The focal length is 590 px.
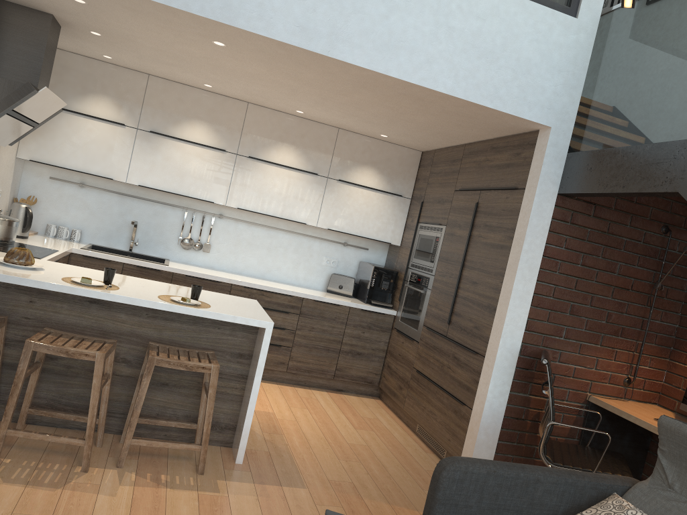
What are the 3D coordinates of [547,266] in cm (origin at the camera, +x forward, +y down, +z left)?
(389, 6, -133)

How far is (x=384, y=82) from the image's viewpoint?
3649mm

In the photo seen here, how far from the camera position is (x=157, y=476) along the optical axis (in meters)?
3.08

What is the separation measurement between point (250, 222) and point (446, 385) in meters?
2.45

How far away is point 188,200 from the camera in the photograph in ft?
18.2

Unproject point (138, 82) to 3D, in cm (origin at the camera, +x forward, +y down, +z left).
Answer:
(505, -148, 174)

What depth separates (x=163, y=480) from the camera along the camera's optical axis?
120 inches

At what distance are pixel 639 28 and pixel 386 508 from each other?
3139mm

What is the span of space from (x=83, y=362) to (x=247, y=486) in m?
1.17

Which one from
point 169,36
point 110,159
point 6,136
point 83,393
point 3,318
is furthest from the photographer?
point 110,159

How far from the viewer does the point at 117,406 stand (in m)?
3.46

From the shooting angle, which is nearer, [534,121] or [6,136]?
[534,121]

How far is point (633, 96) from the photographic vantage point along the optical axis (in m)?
3.43

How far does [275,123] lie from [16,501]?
12.2 ft

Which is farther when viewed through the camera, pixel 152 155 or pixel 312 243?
pixel 312 243

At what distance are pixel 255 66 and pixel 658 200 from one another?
288 centimetres

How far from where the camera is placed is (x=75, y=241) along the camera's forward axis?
5.23 metres

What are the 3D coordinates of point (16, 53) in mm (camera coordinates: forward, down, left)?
(3795, -1303, 2086)

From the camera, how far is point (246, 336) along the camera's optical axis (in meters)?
3.62

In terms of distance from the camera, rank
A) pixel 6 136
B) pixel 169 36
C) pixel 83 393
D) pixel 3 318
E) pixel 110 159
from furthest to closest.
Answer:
pixel 110 159 > pixel 6 136 > pixel 169 36 > pixel 83 393 > pixel 3 318

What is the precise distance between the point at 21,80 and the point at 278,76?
165cm

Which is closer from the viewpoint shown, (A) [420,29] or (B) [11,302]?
(B) [11,302]

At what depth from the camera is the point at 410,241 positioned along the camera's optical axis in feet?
18.4
